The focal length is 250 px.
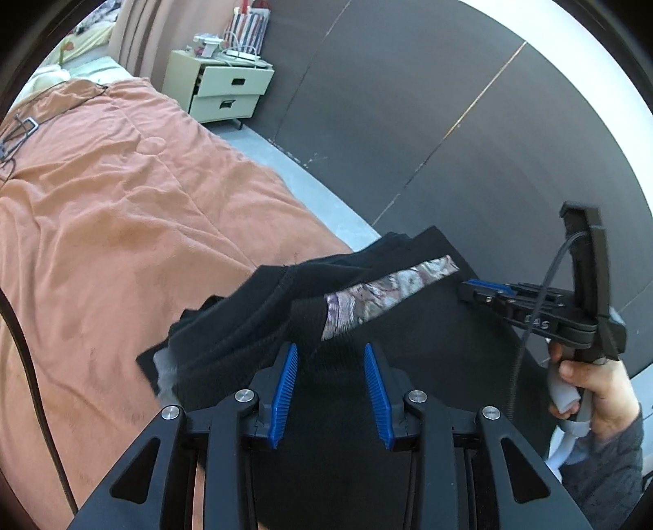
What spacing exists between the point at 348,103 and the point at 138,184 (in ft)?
3.10

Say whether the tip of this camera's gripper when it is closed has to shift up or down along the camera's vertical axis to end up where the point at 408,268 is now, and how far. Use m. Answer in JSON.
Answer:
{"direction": "up", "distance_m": 0.048}

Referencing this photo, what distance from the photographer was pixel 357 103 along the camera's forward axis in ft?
2.71

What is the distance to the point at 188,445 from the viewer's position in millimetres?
59

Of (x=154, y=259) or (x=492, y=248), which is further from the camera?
(x=492, y=248)

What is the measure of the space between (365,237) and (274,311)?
948mm

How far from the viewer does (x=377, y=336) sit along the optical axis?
0.16 meters

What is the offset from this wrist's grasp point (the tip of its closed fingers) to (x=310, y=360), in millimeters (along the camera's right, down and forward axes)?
(-9, 8, 4)

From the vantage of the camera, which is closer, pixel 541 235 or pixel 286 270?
pixel 286 270

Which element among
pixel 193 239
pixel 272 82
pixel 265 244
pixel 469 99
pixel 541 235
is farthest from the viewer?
pixel 272 82

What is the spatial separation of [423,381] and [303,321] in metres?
0.10

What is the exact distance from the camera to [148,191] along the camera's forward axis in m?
0.20

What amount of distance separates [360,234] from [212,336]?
38.26 inches

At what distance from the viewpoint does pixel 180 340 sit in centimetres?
11.1

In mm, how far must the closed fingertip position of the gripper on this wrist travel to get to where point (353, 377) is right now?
27

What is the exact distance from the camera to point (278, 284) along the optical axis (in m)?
0.14

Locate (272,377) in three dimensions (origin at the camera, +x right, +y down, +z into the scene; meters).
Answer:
(-0.021, 0.036, 0.089)

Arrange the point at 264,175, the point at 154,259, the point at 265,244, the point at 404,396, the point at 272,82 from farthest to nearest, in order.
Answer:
the point at 272,82 → the point at 264,175 → the point at 265,244 → the point at 154,259 → the point at 404,396

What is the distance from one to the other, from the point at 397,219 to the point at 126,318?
3.356 ft

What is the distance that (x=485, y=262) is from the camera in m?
0.88

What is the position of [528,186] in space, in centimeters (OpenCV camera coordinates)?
(72.4, -34.9, 64.4)

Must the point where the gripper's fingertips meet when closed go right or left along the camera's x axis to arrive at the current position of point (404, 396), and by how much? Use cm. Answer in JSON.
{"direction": "right", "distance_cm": 2.6}

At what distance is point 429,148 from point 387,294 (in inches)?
33.96

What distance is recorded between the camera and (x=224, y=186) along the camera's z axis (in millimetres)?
262

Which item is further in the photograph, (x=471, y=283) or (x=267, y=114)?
(x=267, y=114)

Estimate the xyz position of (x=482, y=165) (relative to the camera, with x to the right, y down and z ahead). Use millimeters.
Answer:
(558, -426, 712)

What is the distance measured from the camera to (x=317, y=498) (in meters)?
0.10
